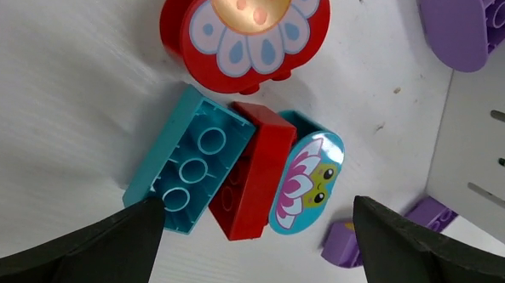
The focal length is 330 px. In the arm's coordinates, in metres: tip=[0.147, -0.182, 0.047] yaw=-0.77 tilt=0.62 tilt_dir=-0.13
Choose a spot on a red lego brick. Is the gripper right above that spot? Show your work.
Red lego brick: pixel (241, 205)
Where the gripper would land: (246, 192)
Error right in the image: about -0.004 m
Error up in the image: about -0.006 m
Image right, in the arm's axes = (cos(yaw), sin(yaw)) = (cos(-0.77), sin(-0.77)) = (0.718, -0.696)
Image up, in the arm's axes = (-sin(yaw), cos(yaw)) = (0.696, 0.718)
Move = error right * image right + error up * image up = -0.004 * (0.718, -0.696) + (-0.006) * (0.696, 0.718) = (-0.007, -0.002) m
Target = tip + move = (0.147, -0.182) + (-0.007, -0.002) = (0.140, -0.184) m
Length of the move = sqrt((-0.007)^2 + (-0.002)^2) = 0.007 m
Lined up (within 0.02 m)? 0.007 < 0.02, so yes
